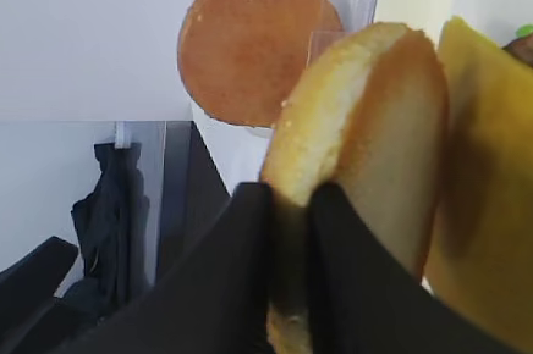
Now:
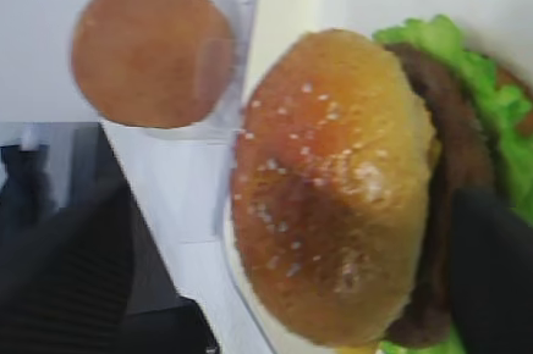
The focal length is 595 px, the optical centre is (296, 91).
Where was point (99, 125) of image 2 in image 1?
[193, 124]
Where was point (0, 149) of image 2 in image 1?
[95, 147]
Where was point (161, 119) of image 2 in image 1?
[269, 117]
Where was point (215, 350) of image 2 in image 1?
out of view
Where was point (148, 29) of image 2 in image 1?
[257, 23]
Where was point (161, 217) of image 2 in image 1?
hidden
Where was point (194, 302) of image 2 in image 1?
hidden
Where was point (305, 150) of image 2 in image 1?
moved
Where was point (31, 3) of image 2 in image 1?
[129, 3]
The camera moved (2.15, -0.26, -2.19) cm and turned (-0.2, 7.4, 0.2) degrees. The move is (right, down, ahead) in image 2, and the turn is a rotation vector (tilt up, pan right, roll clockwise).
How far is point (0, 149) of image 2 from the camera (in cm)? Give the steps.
In image 1: (95, 147)
Lens distortion: small
Corrected for the turn = (95, 147) rotated by (0.2, -7.4, -0.2) degrees = (5, 149)
Disparity in x = 5 - 0 = 5 px, too small to triangulate
Estimated depth ~ 138.4 cm
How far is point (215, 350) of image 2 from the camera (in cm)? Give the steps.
In image 1: out of view, so can't triangulate
Estimated depth ~ 42.8 cm
